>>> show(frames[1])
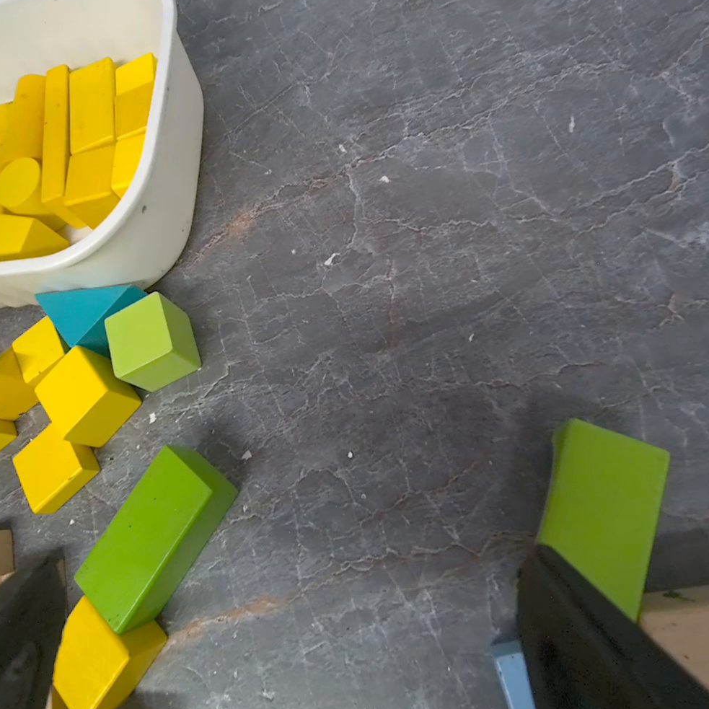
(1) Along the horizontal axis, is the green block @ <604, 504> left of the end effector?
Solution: No
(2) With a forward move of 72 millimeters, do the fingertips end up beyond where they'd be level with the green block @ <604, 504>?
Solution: Yes
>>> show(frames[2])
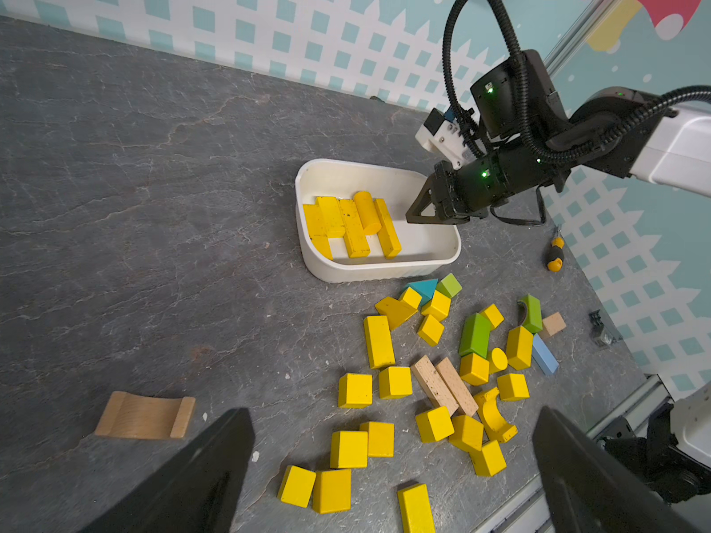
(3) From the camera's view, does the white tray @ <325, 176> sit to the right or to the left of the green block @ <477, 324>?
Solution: left
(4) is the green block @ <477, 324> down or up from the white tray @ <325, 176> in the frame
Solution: down
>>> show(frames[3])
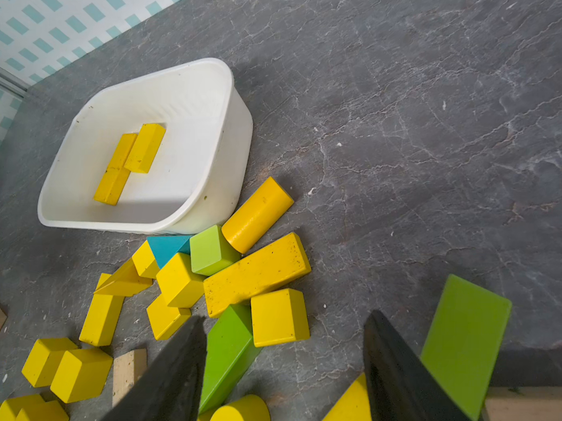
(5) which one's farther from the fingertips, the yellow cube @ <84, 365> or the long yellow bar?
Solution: yellow cube
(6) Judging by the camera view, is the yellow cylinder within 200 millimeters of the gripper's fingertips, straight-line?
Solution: Yes
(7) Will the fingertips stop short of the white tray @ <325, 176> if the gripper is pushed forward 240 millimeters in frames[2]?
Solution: Yes
